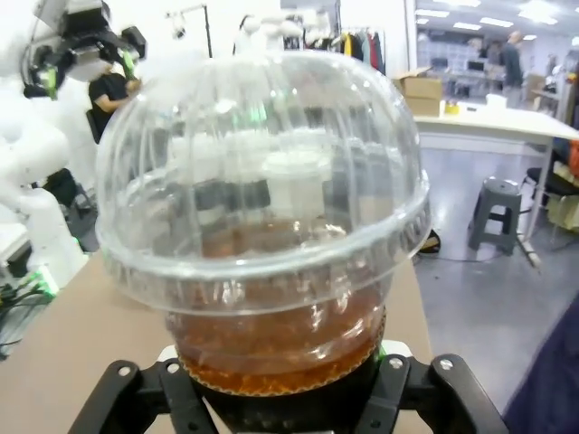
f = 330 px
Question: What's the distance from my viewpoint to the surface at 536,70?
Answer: Around 386.5 centimetres

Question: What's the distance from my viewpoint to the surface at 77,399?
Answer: Around 29.8 centimetres

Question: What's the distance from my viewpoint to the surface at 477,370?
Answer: Around 112.7 centimetres

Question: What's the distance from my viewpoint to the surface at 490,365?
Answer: Around 112.7 centimetres

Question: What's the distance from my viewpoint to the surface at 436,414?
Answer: Around 8.5 centimetres

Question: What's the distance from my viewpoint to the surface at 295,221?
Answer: Around 7.5 centimetres

